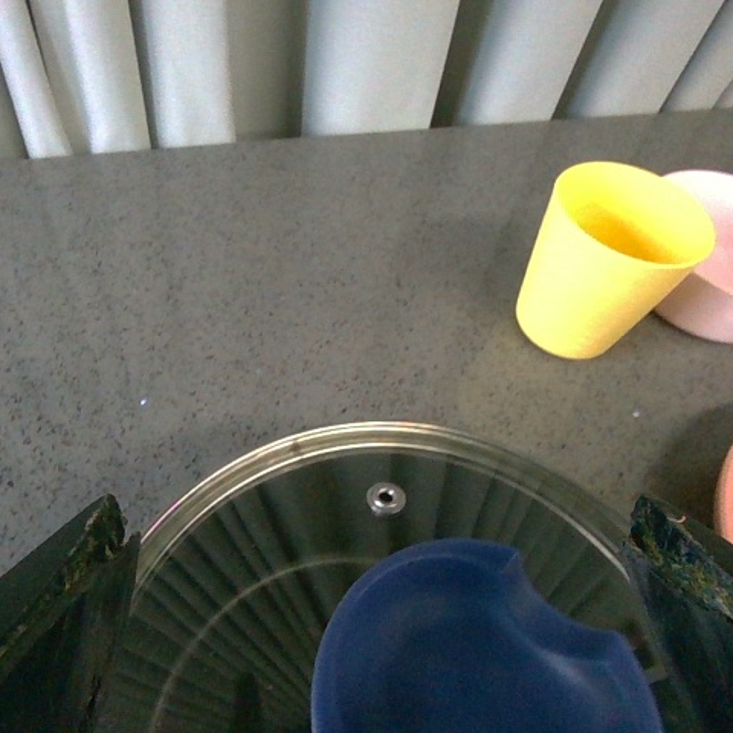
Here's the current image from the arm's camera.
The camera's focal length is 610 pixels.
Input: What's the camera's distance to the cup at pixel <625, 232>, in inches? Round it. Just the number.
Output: 13
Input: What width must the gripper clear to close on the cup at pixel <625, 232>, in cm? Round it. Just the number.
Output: 7
